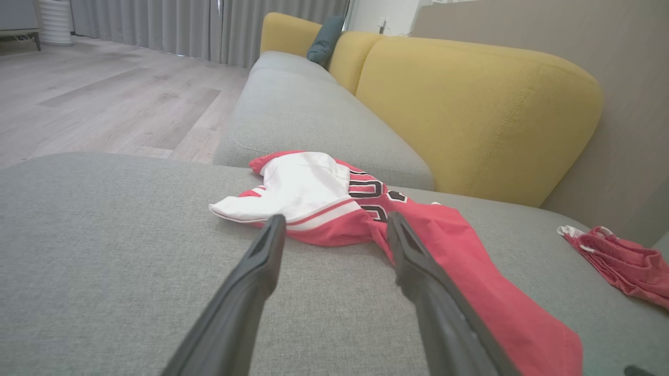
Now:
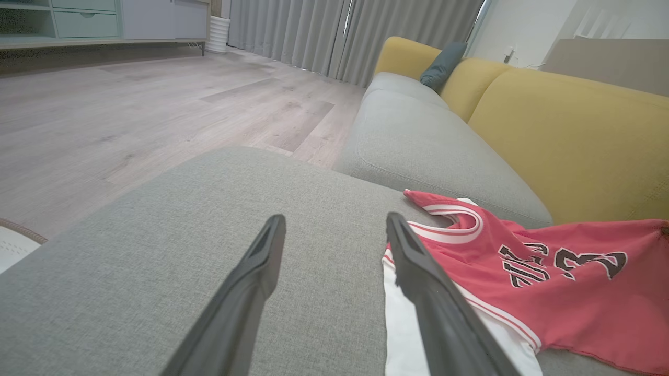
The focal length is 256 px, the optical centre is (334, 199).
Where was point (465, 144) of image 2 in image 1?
[349, 113]
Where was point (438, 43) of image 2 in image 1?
[319, 18]
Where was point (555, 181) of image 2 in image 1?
[429, 136]
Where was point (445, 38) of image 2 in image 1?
[325, 12]
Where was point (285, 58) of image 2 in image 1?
[153, 44]
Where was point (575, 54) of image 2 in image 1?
[434, 19]
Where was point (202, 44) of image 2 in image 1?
[34, 35]
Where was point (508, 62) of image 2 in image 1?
[383, 33]
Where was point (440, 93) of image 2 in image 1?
[327, 68]
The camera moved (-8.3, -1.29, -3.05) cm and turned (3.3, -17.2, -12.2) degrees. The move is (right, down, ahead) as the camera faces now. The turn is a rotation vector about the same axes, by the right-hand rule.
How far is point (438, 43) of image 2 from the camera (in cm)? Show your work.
In image 1: (319, 18)
Lens distortion: small
Without the rotation = (319, 18) rotated by (-3.3, 17.2, 12.2) degrees = (434, 40)
Parallax in x = 434 − 438 = -4 px, too small to triangulate
Depth ≈ 311.6 cm
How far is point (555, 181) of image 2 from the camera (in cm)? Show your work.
In image 1: (429, 136)
Lens distortion: too large to triangulate
Depth ≈ 70.4 cm
